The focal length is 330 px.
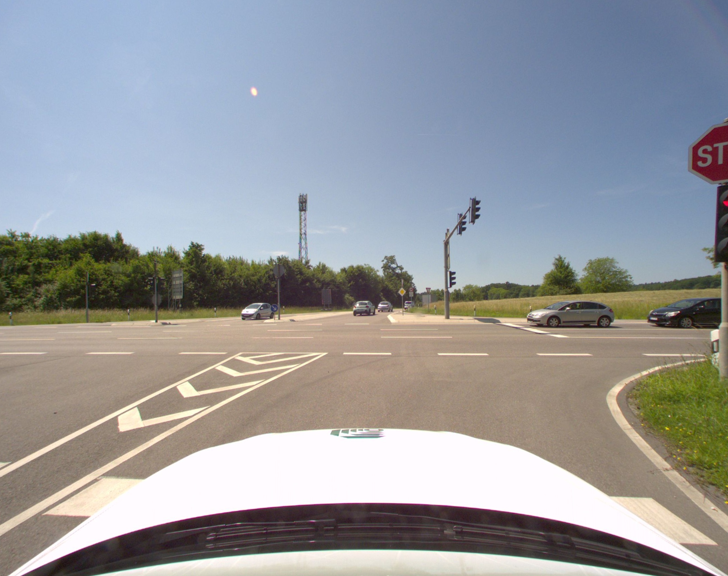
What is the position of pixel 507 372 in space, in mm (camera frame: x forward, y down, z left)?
(7347, 1872, -3210)

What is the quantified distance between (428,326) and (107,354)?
15.0 meters

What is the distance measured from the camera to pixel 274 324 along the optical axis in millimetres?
22163

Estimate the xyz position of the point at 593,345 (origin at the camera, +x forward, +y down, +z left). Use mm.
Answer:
(11520, 1988, -7947)

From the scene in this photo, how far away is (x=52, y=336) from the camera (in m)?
16.3

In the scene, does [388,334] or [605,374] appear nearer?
[605,374]

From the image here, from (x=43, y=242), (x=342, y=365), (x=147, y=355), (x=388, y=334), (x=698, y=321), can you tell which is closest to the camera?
(x=342, y=365)

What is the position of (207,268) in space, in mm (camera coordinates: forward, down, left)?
(52208, -3051, 25518)

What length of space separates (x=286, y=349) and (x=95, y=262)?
5111 cm

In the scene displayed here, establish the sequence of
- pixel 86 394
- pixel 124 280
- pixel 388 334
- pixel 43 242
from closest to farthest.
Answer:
pixel 86 394
pixel 388 334
pixel 124 280
pixel 43 242

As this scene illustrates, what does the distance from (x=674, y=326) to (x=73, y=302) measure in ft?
185

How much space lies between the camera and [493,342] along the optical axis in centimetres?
1245

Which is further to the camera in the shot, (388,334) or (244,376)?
(388,334)

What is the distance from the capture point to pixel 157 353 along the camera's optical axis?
33.5 feet

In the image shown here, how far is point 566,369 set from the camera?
25.0 ft

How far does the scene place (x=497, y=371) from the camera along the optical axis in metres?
7.35

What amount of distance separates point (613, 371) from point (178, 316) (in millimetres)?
34731

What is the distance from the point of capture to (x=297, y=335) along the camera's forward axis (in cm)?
1524

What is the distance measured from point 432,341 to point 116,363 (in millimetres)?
10435

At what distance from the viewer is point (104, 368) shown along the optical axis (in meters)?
7.95

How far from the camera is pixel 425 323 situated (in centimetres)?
2129

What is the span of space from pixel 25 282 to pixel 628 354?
194ft

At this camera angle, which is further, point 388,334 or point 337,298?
point 337,298
